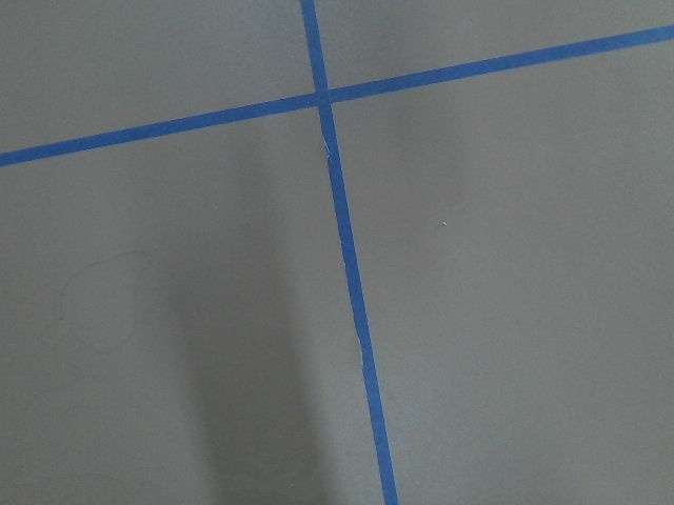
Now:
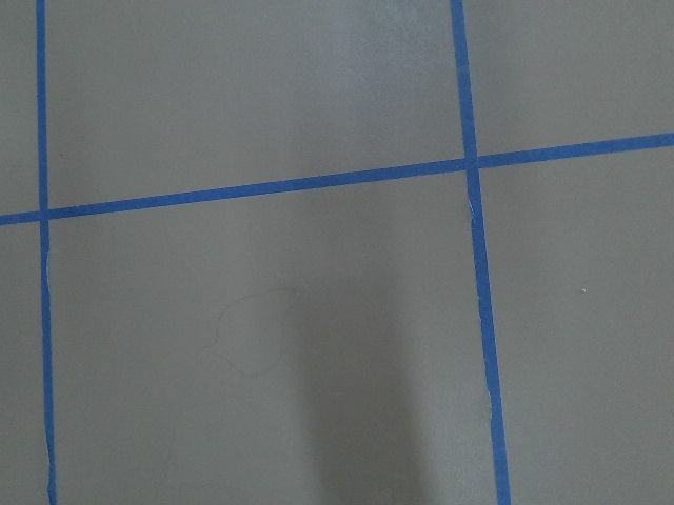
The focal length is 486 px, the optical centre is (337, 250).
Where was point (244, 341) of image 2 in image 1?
[94, 314]
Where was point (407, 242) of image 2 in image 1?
[262, 188]
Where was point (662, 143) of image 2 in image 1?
[511, 65]
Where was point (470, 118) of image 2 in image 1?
[317, 48]
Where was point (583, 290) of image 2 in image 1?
[444, 223]
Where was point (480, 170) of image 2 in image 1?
[333, 105]
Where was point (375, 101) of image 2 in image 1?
[214, 34]
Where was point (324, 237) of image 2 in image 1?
[172, 190]
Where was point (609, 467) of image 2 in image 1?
[480, 398]
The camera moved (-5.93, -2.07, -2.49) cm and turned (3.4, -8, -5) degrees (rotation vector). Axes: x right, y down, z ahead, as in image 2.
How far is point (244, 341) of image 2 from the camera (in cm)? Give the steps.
Match in image 1: (94, 314)
Lens distortion: small
Without the rotation = (94, 314) rotated by (-3.4, 8, 5) degrees = (167, 321)
Disparity in x = 167 − 244 = -77 px
Pixels from centre = 167 − 337 = -170 px
Depth = (focal length × move right − pixels from centre × move ahead) / disparity = (486 × (-5.93) − (-170) × (-2.49)) / (-77) = (-2881.98 − 423.3) / (-77) = -3305.28 / (-77) = 42.9 cm
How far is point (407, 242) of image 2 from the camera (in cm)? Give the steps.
Match in image 1: (262, 188)
Lens distortion: small
Without the rotation = (262, 188) rotated by (-3.4, 8, 5) degrees = (335, 214)
Disparity in x = 335 − 407 = -72 px
Pixels from centre = 335 − 337 = -2 px
Depth = (focal length × move right − pixels from centre × move ahead) / disparity = (486 × (-5.93) − (-2) × (-2.49)) / (-72) = (-2881.98 − 4.98) / (-72) = -2886.96 / (-72) = 40.1 cm
